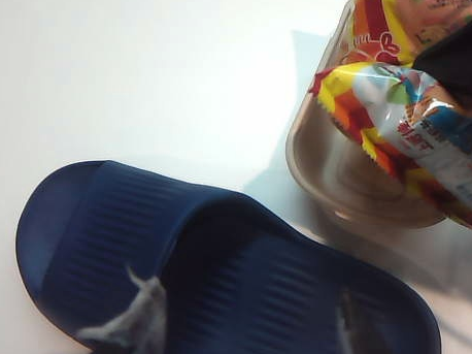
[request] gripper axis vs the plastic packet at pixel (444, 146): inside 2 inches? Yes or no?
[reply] no
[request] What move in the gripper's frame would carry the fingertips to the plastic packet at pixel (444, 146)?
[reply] 2.9 inches to the right, 1.1 inches down, 4.2 inches forward
